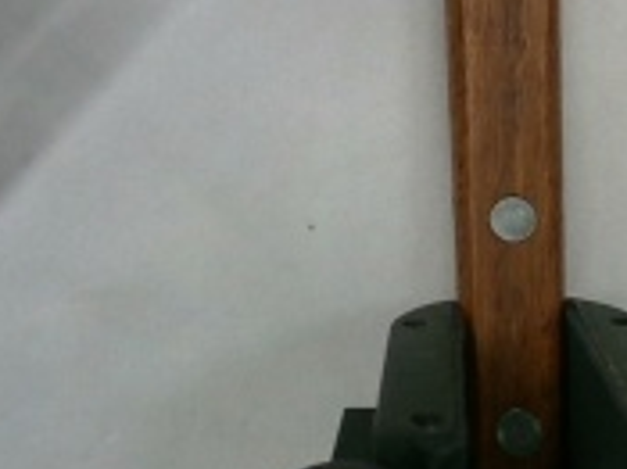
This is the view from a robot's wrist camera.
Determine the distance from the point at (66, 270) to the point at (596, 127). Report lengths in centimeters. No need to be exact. 8 cm
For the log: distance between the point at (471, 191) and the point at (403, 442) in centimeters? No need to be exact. 3 cm
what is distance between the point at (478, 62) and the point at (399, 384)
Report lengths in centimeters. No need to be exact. 4 cm
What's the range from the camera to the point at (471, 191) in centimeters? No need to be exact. 9 cm
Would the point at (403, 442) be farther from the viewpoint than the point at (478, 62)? Nope
